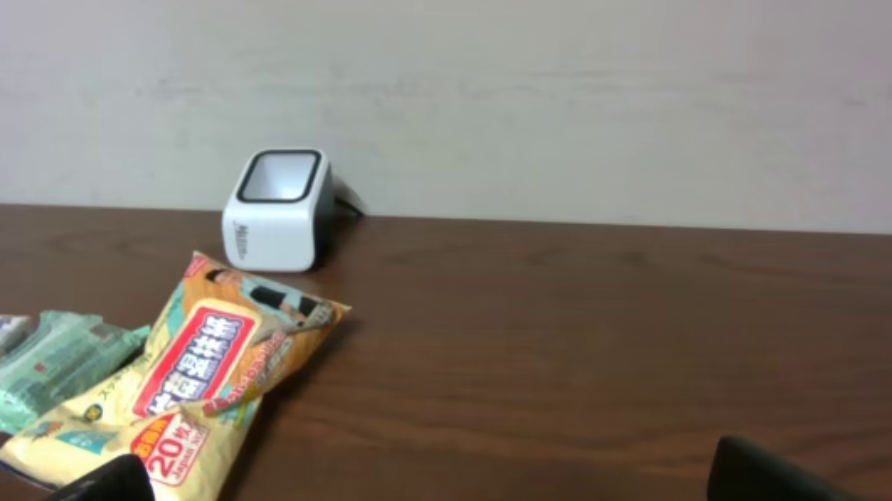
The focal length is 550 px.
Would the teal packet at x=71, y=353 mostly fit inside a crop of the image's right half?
no
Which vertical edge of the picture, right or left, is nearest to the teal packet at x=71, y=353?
left
